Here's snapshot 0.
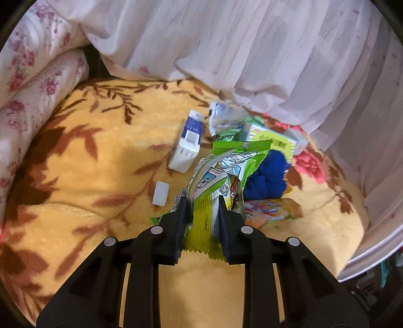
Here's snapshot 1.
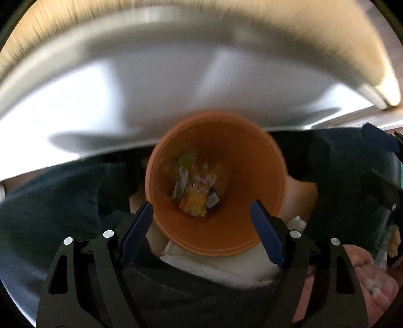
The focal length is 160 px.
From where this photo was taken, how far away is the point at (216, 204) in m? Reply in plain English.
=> Approximately 0.449 metres.
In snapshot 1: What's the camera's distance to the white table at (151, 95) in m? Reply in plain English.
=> Close to 0.171 metres.
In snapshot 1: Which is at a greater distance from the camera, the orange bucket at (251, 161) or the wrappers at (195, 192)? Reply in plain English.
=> That would be the wrappers.
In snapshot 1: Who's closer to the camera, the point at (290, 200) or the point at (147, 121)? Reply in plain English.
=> The point at (147, 121), by the look of it.
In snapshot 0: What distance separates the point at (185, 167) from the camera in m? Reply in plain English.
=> 0.231 metres or so.
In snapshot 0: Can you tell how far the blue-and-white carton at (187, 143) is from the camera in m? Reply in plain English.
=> It's about 0.210 metres away.
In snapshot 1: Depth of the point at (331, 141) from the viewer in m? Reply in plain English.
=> I'd estimate 0.242 metres.
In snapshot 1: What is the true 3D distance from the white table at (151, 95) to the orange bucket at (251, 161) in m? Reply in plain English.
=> The distance is about 0.247 metres.
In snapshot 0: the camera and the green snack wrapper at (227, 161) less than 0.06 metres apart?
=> no
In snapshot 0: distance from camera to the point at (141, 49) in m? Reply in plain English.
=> Around 0.334 metres.
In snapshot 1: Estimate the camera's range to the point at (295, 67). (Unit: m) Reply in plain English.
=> It's about 0.133 metres away.
